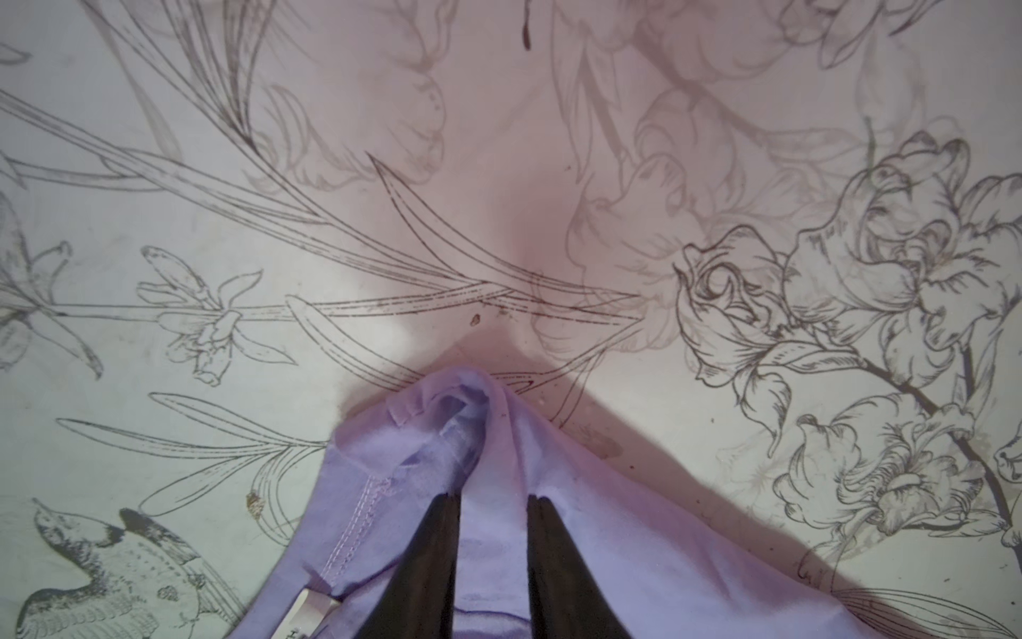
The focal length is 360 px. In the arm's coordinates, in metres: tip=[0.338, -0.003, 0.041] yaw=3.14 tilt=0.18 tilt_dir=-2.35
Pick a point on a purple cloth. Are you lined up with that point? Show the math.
Purple cloth: at (452, 435)
Where the gripper would land: (488, 468)
Error right in the picture ≈ -0.010 m
Error up in the picture ≈ 0.005 m
Picture right, in the arm's axes = (cos(yaw), sin(yaw)) = (cos(3.14), sin(3.14)) = (-1.000, 0.002)
Picture up, in the arm's axes = (-sin(yaw), cos(yaw)) = (-0.002, -1.000)
Move = error right × picture right + error up × picture up = -0.010 × (-1.000, 0.002) + 0.005 × (-0.002, -1.000) = (0.010, -0.005) m
Goal = tip + move = (0.338, -0.003) + (0.010, -0.005) = (0.348, -0.008) m
Distance to move = √(0.010² + (-0.005)²) = 0.011 m
Lined up (within 0.02 m)? 0.011 < 0.02, so yes
